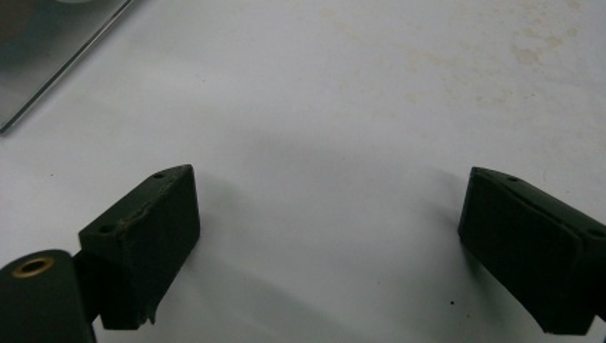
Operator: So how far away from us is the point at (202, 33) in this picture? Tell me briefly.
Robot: Seen from the camera, the point at (202, 33) lies at a depth of 176 mm.
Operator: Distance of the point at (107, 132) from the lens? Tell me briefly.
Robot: Relative to the camera, the point at (107, 132) sits at a depth of 154 mm.
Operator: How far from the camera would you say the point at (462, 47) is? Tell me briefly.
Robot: The distance between the lens and the point at (462, 47) is 165 mm.
